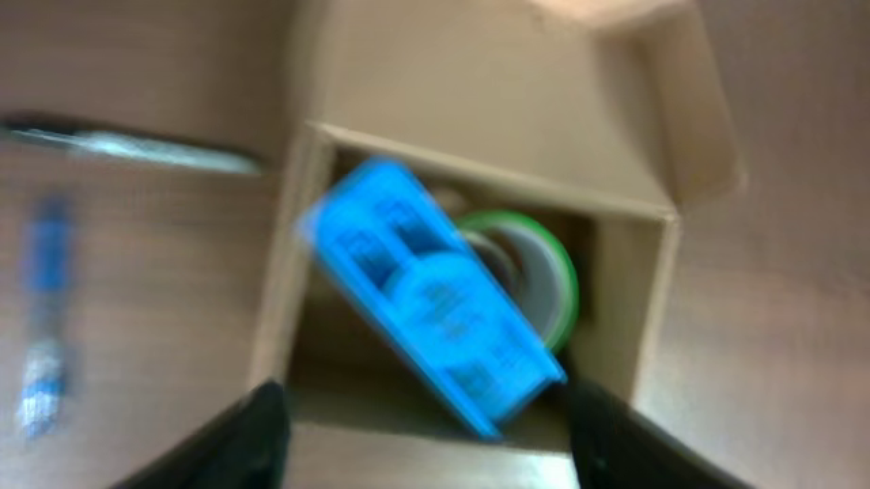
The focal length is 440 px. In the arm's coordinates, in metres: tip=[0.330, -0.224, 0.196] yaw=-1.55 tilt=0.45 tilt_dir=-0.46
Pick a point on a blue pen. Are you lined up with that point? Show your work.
Blue pen: pixel (49, 230)
Going straight down, the gripper lands at: (381, 305)
Error right in the image ≈ -0.185 m
Error up in the image ≈ 0.031 m
Image right, in the arm's axes = (cos(yaw), sin(yaw)) = (cos(-1.55), sin(-1.55)) = (0.021, -1.000)
Image up, in the arm's axes = (-sin(yaw), cos(yaw)) = (1.000, 0.021)
Move = error right × image right + error up × image up = -0.185 × (0.021, -1.000) + 0.031 × (1.000, 0.021) = (0.027, 0.186) m
Target = tip + move = (0.330, -0.224) + (0.027, 0.186) = (0.357, -0.038) m
Distance to move = √(0.027² + 0.186²) = 0.188 m
Lined up (within 0.02 m)? 0.188 ≥ 0.02, so no
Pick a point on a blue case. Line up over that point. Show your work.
Blue case: pixel (397, 257)
Going straight down, the gripper lands at: (381, 305)
Error right in the image ≈ 0.007 m
Error up in the image ≈ 0.022 m
Image right, in the arm's axes = (cos(yaw), sin(yaw)) = (cos(-1.55), sin(-1.55)) = (0.021, -1.000)
Image up, in the arm's axes = (-sin(yaw), cos(yaw)) = (1.000, 0.021)
Move = error right × image right + error up × image up = 0.007 × (0.021, -1.000) + 0.022 × (1.000, 0.021) = (0.022, -0.007) m
Target = tip + move = (0.330, -0.224) + (0.022, -0.007) = (0.352, -0.231) m
Distance to move = √(0.022² + (-0.007)²) = 0.023 m
Lined up before the move (within 0.02 m)? 0.023 ≥ 0.02, so no
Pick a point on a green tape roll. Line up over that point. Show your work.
Green tape roll: pixel (548, 298)
Going straight down, the gripper lands at: (381, 305)
Error right in the image ≈ 0.100 m
Error up in the image ≈ -0.006 m
Image right, in the arm's axes = (cos(yaw), sin(yaw)) = (cos(-1.55), sin(-1.55)) = (0.021, -1.000)
Image up, in the arm's axes = (-sin(yaw), cos(yaw)) = (1.000, 0.021)
Move = error right × image right + error up × image up = 0.100 × (0.021, -1.000) + (-0.006) × (1.000, 0.021) = (-0.004, -0.100) m
Target = tip + move = (0.330, -0.224) + (-0.004, -0.100) = (0.326, -0.324) m
Distance to move = √((-0.004)² + (-0.100)²) = 0.100 m
Lined up before the move (within 0.02 m)? 0.100 ≥ 0.02, so no
